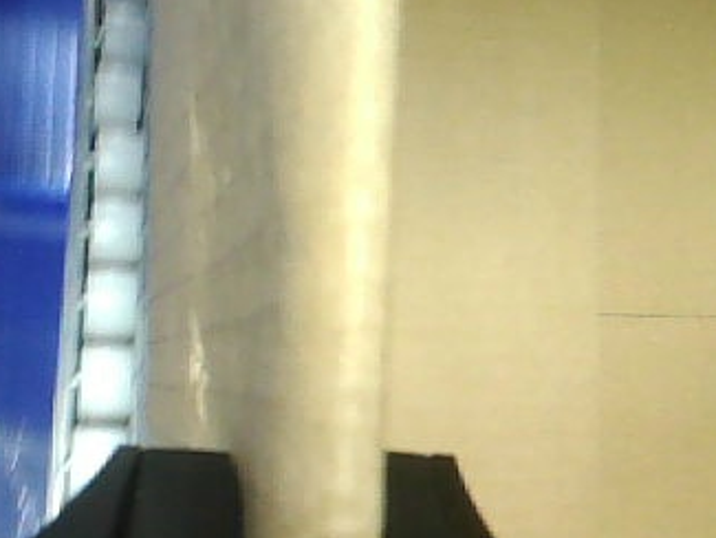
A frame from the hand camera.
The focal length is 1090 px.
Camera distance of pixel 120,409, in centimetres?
41.8
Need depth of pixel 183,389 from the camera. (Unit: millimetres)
159
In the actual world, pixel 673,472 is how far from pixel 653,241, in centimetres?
7.5
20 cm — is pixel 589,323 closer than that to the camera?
no
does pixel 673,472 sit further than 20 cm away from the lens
yes
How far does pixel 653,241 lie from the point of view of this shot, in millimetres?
368
